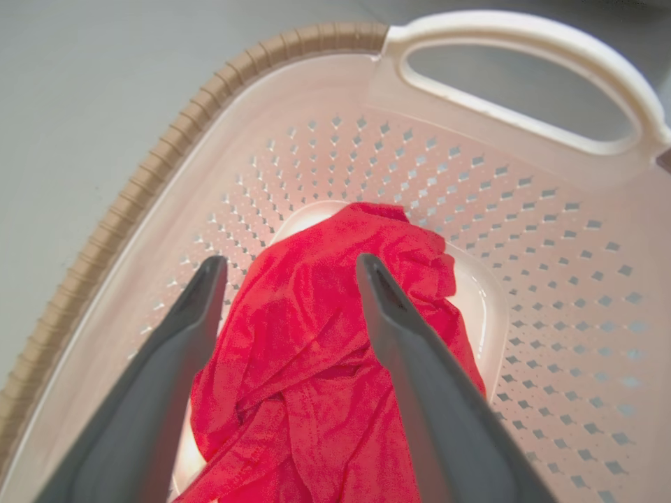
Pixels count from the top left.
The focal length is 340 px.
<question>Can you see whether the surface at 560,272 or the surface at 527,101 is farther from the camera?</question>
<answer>The surface at 527,101</answer>
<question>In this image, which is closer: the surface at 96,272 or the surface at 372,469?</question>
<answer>The surface at 96,272</answer>
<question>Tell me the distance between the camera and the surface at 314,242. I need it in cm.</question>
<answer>Approx. 22.3 cm</answer>
